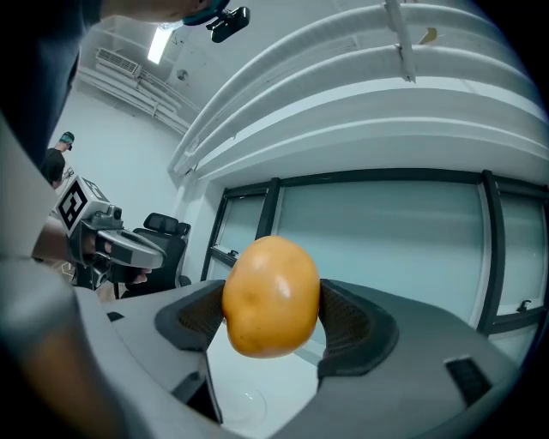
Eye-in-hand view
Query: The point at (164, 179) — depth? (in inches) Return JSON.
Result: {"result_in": 75.1}
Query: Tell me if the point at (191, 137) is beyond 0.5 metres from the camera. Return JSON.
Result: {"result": true}
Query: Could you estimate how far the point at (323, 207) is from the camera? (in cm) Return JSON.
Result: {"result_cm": 94.6}
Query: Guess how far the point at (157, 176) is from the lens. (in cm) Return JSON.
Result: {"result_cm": 180.7}
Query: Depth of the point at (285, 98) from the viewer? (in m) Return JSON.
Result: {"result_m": 0.601}
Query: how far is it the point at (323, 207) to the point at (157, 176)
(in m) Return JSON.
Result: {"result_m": 2.704}
